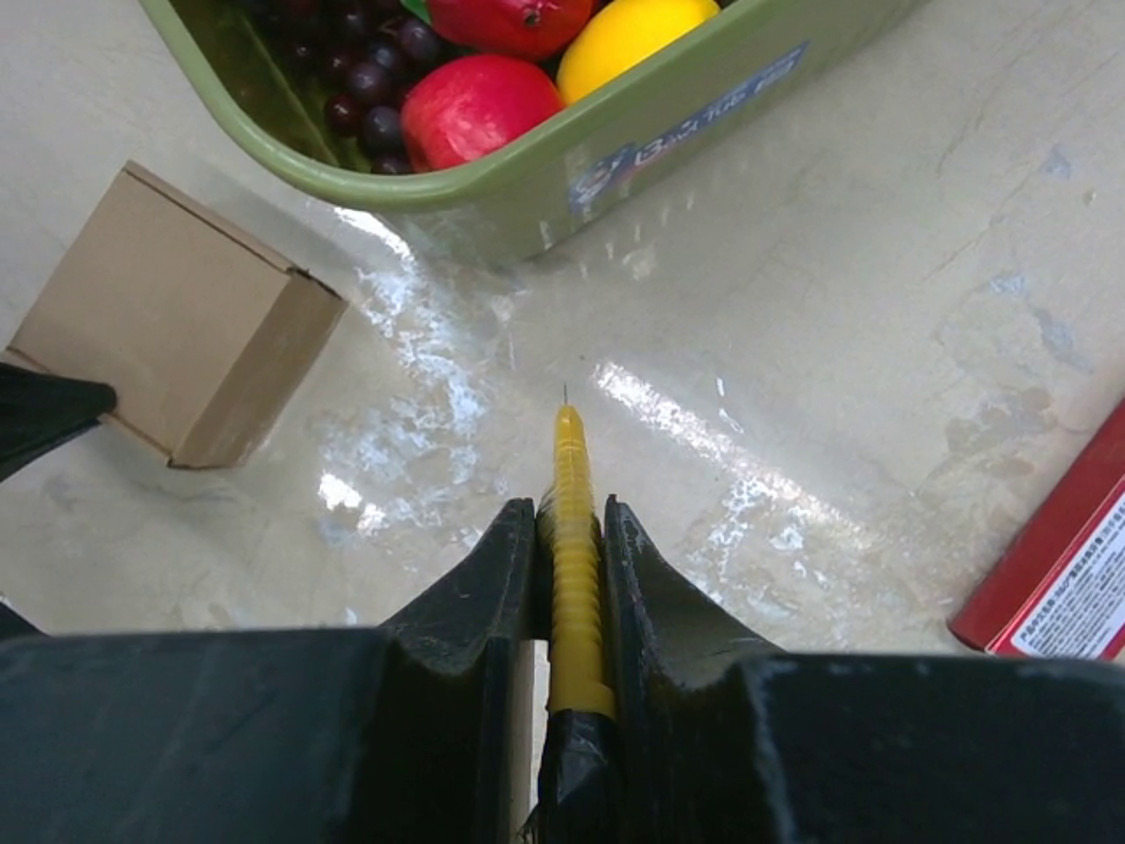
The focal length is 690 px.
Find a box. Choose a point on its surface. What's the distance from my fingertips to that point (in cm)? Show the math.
Where the fingertips would meet: pixel (569, 516), depth ≈ 14.9 cm
Box: pixel (167, 317), depth ≈ 32.3 cm
Forward = object depth - fingertip depth = 32.3 - 14.9 = 17.4 cm
Right of the fingertips ≈ -19.1 cm
Down from the fingertips ≈ -7.2 cm
Straight-line distance = √(forward² + right² + down²) = √(17.4² + (-19.1)² + (-7.2)²) = 26.8 cm
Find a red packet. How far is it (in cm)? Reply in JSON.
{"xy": [1055, 554], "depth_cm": 32.3}
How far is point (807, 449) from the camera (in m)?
0.367
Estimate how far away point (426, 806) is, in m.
0.052
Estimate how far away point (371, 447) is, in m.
0.380
